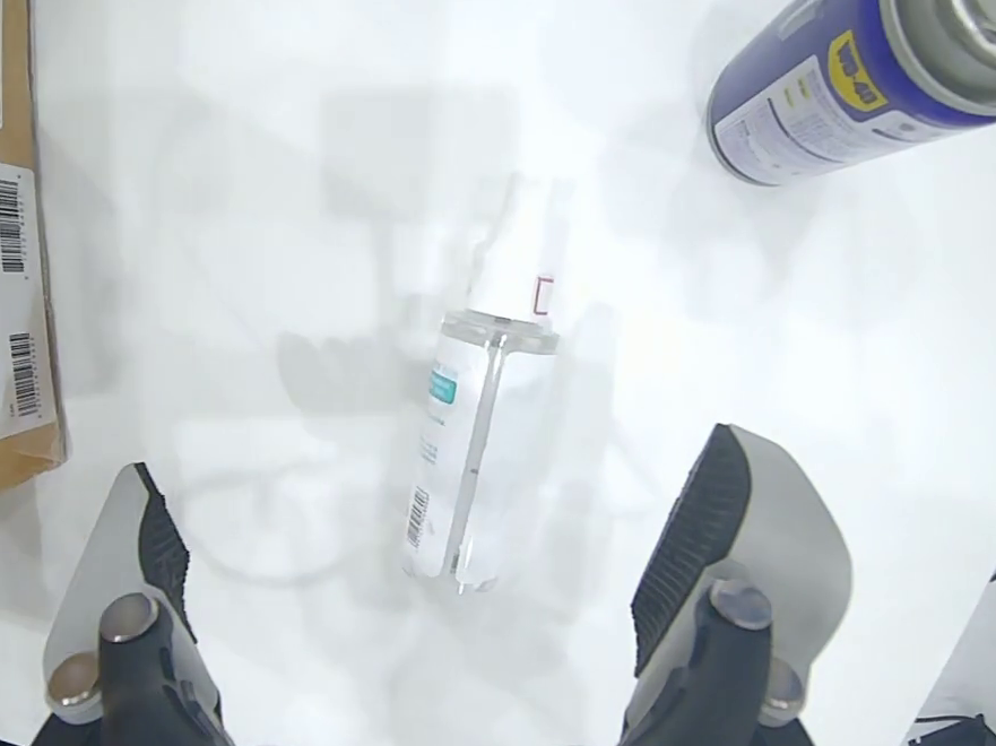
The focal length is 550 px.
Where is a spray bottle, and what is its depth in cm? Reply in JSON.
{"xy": [491, 378], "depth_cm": 16.8}
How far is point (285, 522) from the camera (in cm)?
24.2
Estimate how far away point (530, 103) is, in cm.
18.3
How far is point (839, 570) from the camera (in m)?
0.08
